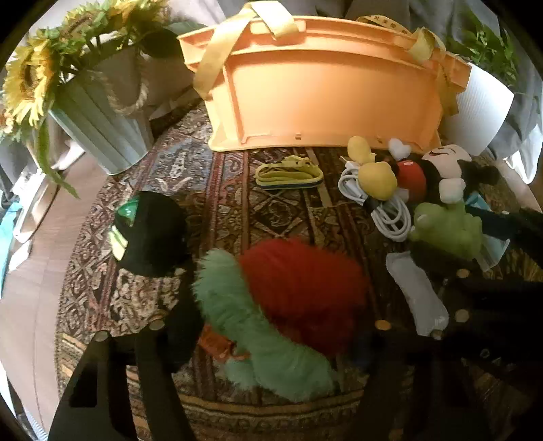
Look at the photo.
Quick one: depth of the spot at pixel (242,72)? 14.6 centimetres, roughly.
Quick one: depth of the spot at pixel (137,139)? 23.1 centimetres, roughly.
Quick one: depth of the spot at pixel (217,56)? 11.9 centimetres, roughly.
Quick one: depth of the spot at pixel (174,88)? 30.0 centimetres, roughly.
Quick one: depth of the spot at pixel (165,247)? 12.3 centimetres, roughly.
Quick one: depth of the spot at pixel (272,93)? 16.7 centimetres, roughly.
